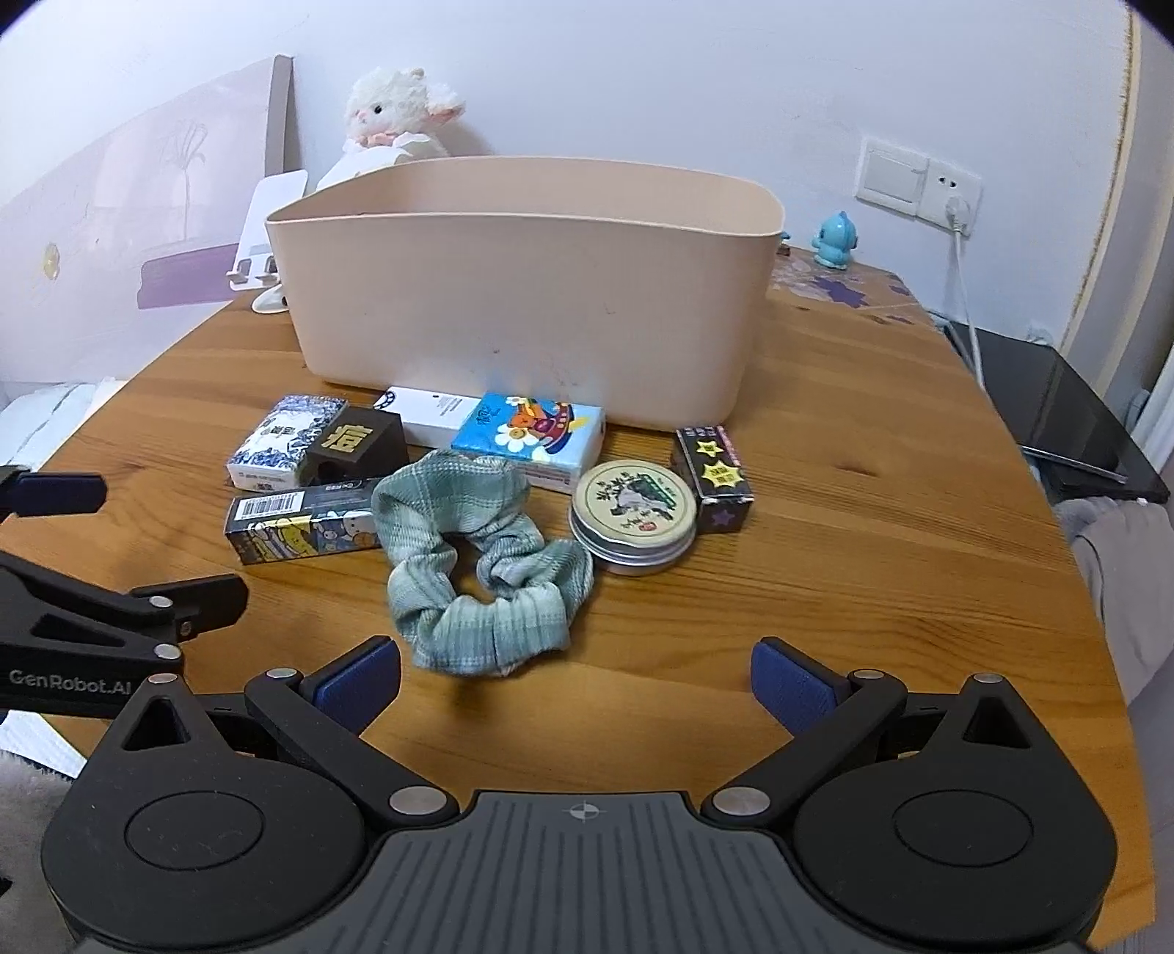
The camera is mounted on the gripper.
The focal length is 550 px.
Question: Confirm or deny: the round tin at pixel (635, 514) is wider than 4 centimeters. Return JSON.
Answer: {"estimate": true}

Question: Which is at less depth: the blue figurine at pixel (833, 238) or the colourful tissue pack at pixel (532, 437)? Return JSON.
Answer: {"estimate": "colourful tissue pack"}

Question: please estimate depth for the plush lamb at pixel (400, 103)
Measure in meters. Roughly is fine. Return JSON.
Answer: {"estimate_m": 0.48}

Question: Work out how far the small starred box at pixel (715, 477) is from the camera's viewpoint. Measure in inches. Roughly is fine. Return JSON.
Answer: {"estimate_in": 9}

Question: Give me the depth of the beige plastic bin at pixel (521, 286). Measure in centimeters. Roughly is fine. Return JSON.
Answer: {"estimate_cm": 23}

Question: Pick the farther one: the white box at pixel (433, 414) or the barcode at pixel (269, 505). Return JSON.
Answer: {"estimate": "white box"}

